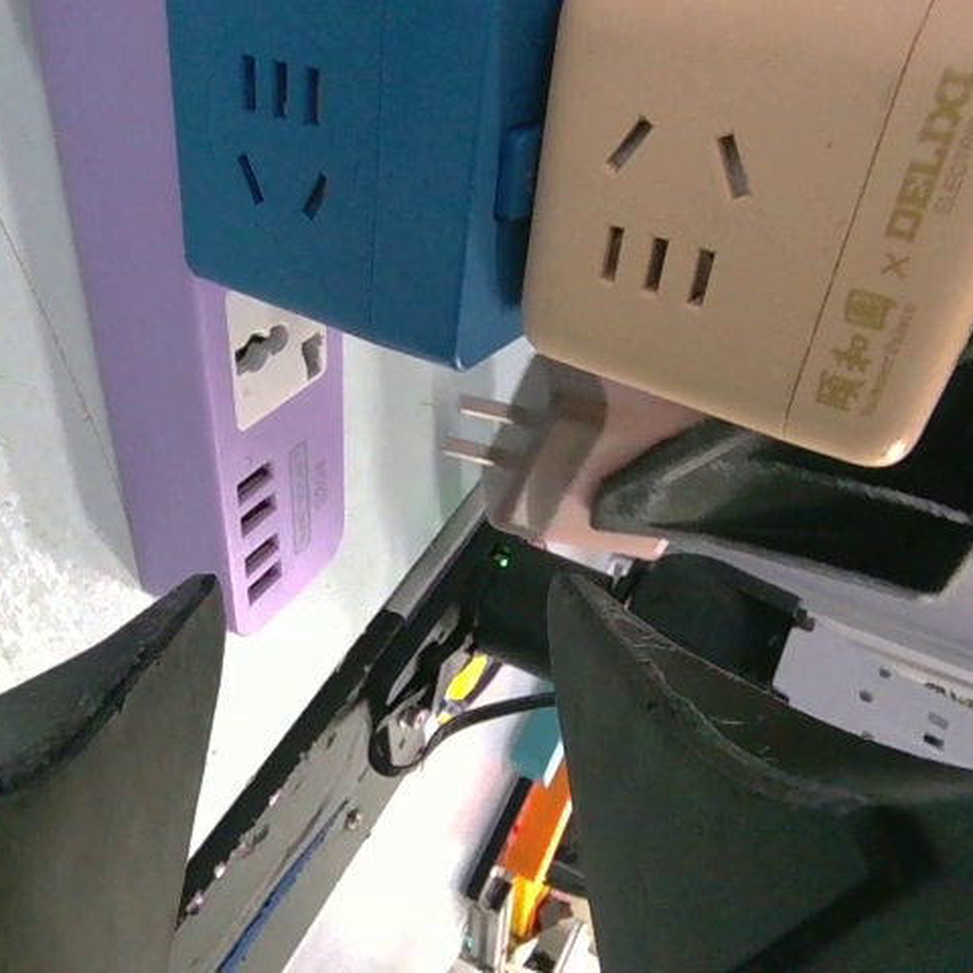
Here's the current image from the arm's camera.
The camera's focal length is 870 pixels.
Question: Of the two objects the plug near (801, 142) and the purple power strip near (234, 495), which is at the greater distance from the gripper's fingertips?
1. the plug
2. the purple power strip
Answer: 1.

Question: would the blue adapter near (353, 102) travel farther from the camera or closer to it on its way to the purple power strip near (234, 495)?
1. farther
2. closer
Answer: 1.

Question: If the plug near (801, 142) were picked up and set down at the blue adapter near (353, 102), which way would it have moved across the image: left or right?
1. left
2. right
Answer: 1.

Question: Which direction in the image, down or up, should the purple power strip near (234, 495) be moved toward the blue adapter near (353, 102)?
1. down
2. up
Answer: 2.

